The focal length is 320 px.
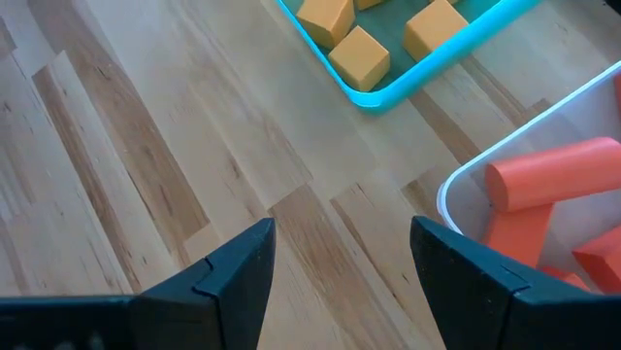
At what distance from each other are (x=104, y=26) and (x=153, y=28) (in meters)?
0.056

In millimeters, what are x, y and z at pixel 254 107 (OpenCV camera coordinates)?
(-50, -56, 258)

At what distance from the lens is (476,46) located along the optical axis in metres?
0.228

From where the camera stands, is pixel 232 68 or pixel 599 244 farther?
pixel 232 68

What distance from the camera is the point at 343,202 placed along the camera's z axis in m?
0.233

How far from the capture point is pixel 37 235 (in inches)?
11.22

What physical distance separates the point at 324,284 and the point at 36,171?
0.956 feet

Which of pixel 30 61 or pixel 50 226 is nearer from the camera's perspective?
pixel 50 226

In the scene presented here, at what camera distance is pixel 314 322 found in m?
0.232

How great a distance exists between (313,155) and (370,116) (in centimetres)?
5.2

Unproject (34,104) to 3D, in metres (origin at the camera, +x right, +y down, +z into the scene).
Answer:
(-0.277, -0.070, 0.306)

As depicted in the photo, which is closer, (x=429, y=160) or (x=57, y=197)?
(x=429, y=160)

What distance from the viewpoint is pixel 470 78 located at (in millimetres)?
226

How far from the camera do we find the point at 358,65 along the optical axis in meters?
0.211

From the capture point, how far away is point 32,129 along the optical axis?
0.303 meters

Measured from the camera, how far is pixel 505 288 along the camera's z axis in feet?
0.198

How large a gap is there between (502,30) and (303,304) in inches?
9.74
